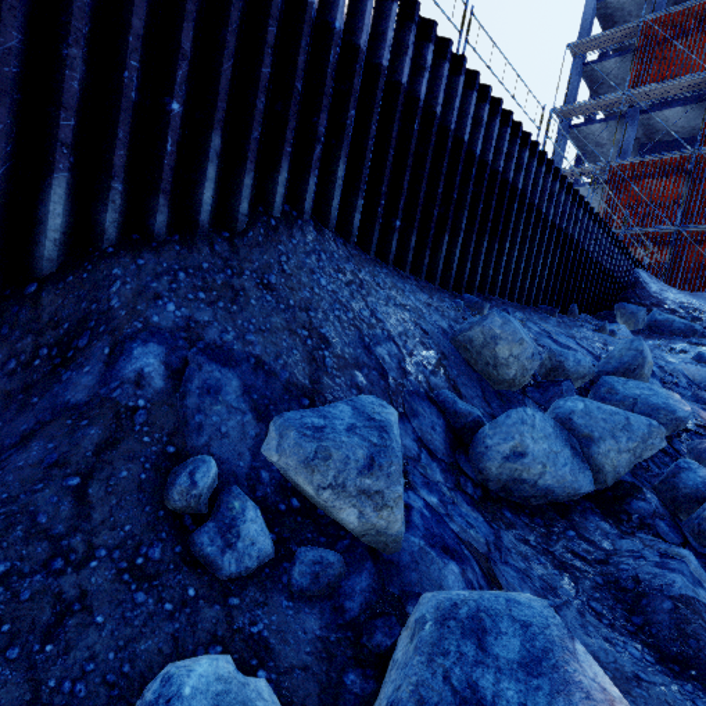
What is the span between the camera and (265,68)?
558cm

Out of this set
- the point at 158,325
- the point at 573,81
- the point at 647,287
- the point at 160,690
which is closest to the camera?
the point at 160,690

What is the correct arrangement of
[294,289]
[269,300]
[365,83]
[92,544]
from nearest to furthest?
1. [92,544]
2. [269,300]
3. [294,289]
4. [365,83]

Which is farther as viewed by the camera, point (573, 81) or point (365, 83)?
point (573, 81)

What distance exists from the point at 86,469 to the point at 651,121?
37.1m

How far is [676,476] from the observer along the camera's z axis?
5.39 metres

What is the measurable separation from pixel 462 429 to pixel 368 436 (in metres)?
2.38

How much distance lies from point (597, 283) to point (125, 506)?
1668 cm

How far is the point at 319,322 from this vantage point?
512cm

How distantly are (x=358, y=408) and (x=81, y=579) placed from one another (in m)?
2.04

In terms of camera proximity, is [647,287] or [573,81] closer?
[647,287]

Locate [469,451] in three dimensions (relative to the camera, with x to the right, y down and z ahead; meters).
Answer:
(1.25, 1.08, 4.85)

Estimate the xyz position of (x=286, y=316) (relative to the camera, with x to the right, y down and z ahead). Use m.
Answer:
(-0.75, -0.39, 4.90)

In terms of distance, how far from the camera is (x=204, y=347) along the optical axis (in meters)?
4.08

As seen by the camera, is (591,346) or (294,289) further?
(591,346)

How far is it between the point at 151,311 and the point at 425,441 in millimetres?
3004

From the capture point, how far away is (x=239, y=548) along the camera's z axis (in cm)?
268

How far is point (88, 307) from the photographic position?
4.03 m

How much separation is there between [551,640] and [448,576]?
4.75 ft

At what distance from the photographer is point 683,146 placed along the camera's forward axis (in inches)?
1233

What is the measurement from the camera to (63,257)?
4252mm

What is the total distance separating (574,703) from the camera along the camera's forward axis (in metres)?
1.38

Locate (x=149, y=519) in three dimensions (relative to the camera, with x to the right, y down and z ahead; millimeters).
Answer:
(-1318, 1075, 2700)
